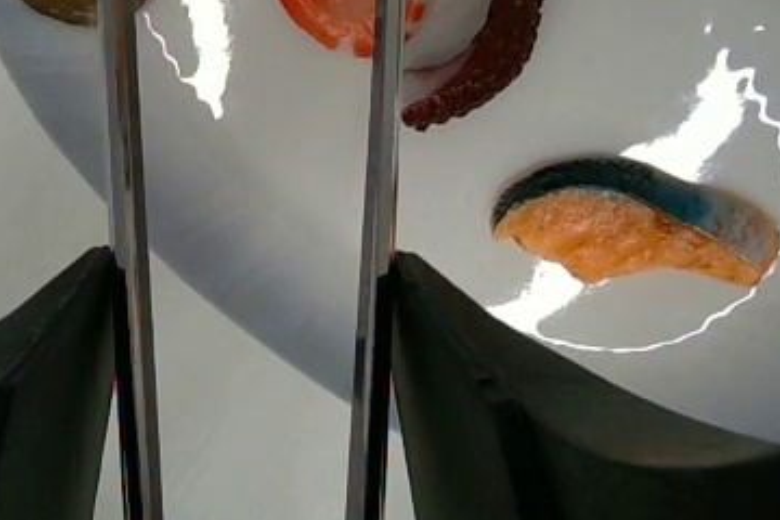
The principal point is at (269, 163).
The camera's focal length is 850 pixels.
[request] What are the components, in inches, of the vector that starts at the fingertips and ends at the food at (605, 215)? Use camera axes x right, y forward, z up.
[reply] (3.9, 3.8, 0.2)
